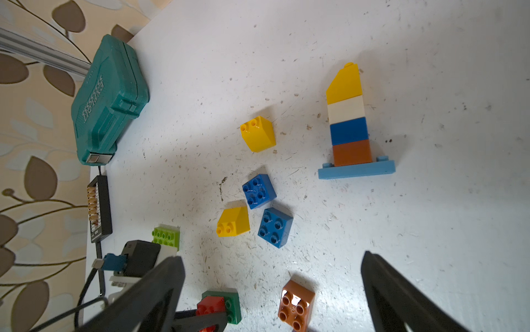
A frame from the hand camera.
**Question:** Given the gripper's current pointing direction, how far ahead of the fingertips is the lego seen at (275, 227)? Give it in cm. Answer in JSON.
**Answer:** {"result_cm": 9.7}

